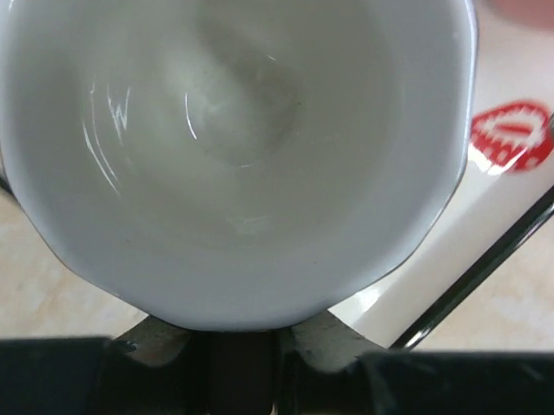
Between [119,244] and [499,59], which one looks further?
[499,59]

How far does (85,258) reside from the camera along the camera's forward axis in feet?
0.251

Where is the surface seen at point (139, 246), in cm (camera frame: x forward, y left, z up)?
(8.3, 2.7, -0.8)

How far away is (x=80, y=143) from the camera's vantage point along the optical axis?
8.5 cm

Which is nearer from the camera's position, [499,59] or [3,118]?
[3,118]

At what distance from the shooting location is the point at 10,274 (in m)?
0.196

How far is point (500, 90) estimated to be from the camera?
189 mm

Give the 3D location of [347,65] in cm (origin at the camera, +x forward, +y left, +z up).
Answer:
(9.0, -1.4, 2.9)

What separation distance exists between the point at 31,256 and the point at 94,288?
0.108 ft

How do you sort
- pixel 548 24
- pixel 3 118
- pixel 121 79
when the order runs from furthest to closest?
1. pixel 548 24
2. pixel 121 79
3. pixel 3 118

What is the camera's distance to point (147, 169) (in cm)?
9.8

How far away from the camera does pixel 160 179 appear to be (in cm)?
9.8

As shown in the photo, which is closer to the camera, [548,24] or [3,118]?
[3,118]

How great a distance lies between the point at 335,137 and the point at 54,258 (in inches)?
6.27

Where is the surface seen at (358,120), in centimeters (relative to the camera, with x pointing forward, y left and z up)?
(9.0, -1.6, 1.8)

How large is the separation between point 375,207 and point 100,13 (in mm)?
66

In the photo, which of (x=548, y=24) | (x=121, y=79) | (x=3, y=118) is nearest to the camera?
(x=3, y=118)

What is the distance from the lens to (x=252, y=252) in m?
0.087

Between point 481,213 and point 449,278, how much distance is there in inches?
1.28

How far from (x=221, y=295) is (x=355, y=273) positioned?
1.00 inches

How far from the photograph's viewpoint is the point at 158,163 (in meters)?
0.100

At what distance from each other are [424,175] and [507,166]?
0.464 ft

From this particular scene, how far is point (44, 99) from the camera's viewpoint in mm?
77
